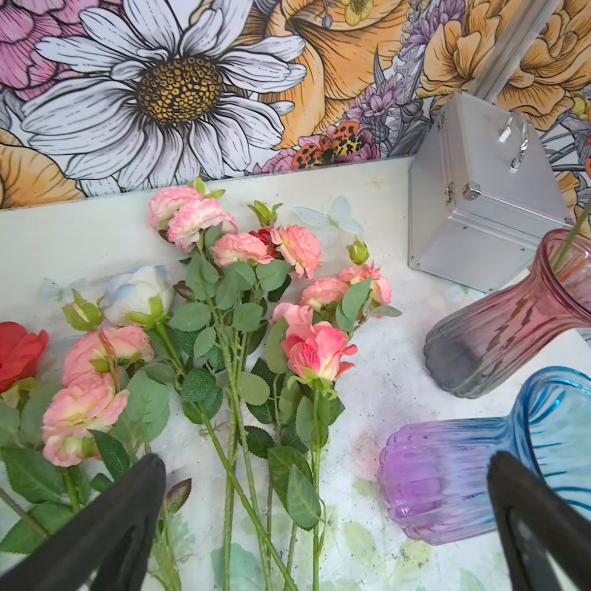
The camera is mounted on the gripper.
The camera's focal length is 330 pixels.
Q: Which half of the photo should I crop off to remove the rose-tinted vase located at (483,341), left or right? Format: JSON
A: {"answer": "right"}
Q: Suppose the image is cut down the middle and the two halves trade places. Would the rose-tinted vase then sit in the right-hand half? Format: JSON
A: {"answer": "no"}
